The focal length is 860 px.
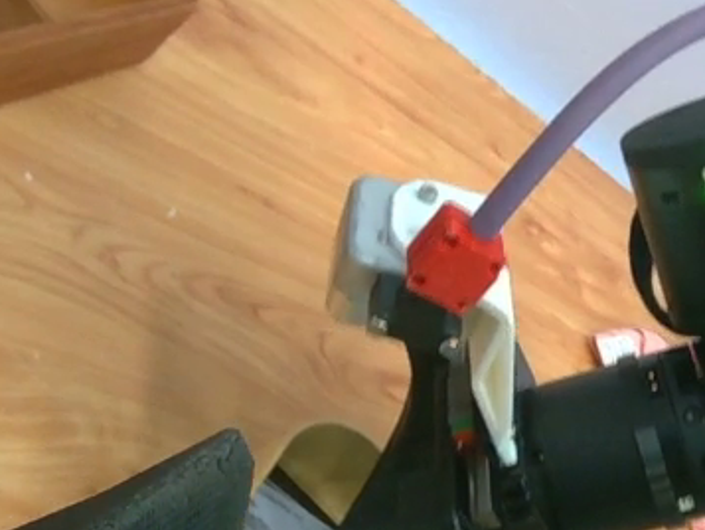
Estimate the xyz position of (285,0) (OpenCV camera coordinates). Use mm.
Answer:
(-39, -165, 566)

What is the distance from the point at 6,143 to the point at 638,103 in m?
0.612

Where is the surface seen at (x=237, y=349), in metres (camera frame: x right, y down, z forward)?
(-0.050, 0.039, 0.398)

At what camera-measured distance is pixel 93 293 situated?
1.185 ft

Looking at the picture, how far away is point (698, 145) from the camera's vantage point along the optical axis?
8.24 inches

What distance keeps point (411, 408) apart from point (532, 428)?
0.040m

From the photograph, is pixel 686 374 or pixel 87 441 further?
pixel 87 441

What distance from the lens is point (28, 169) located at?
14.52 inches

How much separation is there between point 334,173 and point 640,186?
1.007 ft

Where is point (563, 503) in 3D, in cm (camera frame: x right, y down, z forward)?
(6.4, 7.2, 24.9)

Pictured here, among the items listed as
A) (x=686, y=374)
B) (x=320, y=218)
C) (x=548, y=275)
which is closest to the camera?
(x=686, y=374)

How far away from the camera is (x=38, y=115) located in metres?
0.386

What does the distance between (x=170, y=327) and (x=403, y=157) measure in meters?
0.251

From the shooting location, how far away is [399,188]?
235 mm

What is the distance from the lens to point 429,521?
238 millimetres

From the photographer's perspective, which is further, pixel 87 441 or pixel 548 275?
pixel 548 275

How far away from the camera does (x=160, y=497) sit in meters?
0.113

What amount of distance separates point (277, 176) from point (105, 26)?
0.133m

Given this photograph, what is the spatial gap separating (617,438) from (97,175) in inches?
9.95

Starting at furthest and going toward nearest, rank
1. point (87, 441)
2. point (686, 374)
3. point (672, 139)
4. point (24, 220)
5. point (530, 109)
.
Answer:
point (530, 109) > point (24, 220) > point (87, 441) > point (686, 374) > point (672, 139)

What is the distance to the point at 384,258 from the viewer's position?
0.217m

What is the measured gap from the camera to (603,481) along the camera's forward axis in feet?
0.803

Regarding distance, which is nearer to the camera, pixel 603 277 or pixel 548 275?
pixel 548 275
